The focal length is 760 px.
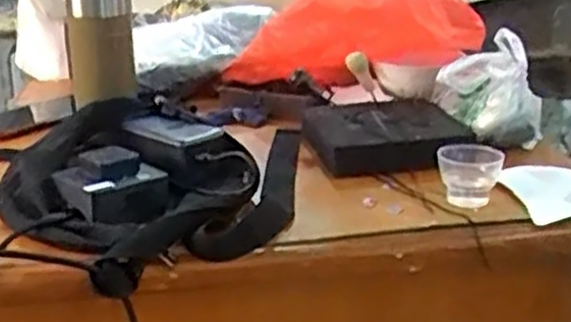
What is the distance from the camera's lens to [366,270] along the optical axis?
0.588 m

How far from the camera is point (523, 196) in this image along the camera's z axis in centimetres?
64.4

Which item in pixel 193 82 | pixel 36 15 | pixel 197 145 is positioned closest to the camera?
pixel 197 145

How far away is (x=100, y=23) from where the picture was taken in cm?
82.2

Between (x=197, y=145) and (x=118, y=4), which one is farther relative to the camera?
(x=118, y=4)

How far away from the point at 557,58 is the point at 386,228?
2.776ft

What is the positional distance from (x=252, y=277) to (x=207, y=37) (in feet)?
1.706

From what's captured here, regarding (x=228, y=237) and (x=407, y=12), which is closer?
(x=228, y=237)

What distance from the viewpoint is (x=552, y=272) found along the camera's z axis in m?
0.619

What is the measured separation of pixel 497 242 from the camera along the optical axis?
61.0 centimetres

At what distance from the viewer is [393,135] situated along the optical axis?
720mm

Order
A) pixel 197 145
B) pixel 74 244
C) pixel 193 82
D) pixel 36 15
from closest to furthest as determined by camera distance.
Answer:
pixel 74 244, pixel 197 145, pixel 193 82, pixel 36 15

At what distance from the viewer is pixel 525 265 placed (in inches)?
24.38

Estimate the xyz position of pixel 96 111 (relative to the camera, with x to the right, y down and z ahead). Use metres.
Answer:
(-0.182, -0.047, 0.735)

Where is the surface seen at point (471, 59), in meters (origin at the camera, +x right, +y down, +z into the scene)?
(0.197, -0.107, 0.798)

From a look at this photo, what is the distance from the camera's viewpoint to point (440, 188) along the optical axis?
2.129ft

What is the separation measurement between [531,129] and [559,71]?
0.630 m

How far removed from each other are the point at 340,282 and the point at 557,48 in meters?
0.848

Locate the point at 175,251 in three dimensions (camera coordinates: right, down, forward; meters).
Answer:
(-0.084, 0.069, 0.586)

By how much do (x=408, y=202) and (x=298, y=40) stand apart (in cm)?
40.9

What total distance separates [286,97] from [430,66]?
0.169 m

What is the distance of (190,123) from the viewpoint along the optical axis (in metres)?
0.732

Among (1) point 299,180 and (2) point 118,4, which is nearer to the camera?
(1) point 299,180
